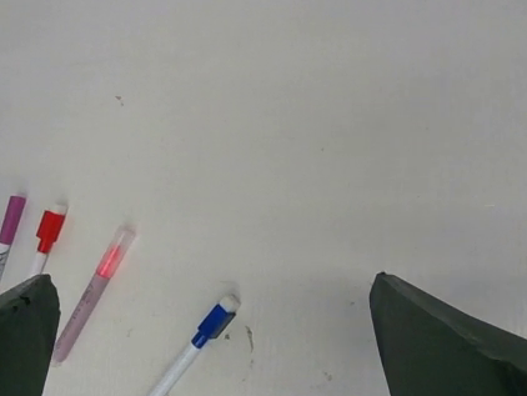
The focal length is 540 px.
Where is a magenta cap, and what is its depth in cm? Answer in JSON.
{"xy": [15, 205], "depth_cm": 45.0}
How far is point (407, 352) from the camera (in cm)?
12.1
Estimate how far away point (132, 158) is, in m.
0.416
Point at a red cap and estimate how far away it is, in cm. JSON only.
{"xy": [53, 220], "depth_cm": 42.7}
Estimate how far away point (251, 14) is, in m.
0.394
